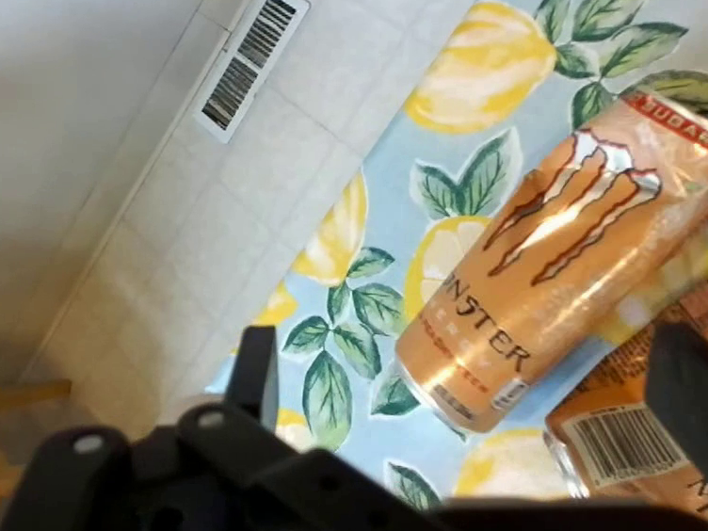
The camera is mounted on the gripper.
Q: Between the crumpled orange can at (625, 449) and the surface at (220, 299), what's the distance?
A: about 118.1 centimeters
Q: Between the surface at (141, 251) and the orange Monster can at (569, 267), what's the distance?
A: about 135.7 centimeters
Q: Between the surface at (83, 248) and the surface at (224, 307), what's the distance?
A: about 41.1 centimeters
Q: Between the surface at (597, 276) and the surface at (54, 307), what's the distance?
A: about 154.4 centimeters
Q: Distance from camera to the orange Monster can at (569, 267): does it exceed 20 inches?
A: no
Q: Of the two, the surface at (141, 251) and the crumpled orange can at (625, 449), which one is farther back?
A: the surface at (141, 251)
